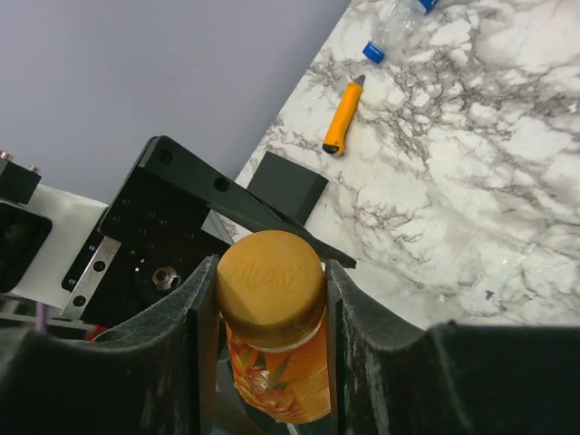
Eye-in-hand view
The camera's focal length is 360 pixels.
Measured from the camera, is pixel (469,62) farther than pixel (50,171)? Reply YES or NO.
NO
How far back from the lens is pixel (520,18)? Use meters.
0.406
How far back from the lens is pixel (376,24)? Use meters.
0.585
